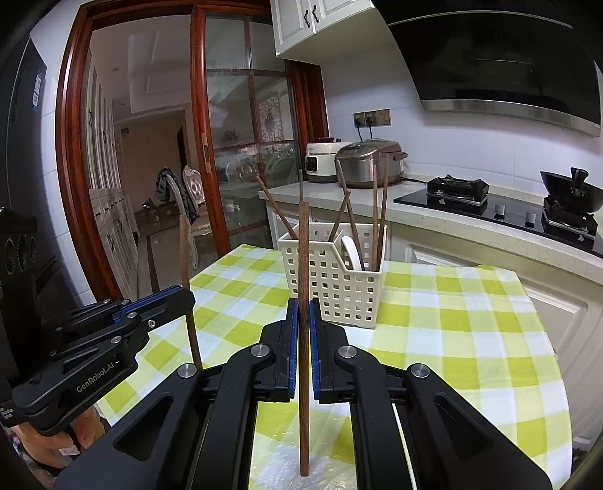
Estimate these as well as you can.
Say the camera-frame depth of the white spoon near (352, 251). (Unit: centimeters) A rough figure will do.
About 36 centimeters.
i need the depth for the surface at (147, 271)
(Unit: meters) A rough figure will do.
About 2.42 meters.
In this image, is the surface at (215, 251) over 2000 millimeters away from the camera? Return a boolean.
True
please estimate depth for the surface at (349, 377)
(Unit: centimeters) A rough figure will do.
About 7 centimeters.
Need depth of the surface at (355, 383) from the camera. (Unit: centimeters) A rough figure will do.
About 7 centimeters.
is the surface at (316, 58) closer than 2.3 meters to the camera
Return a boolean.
True
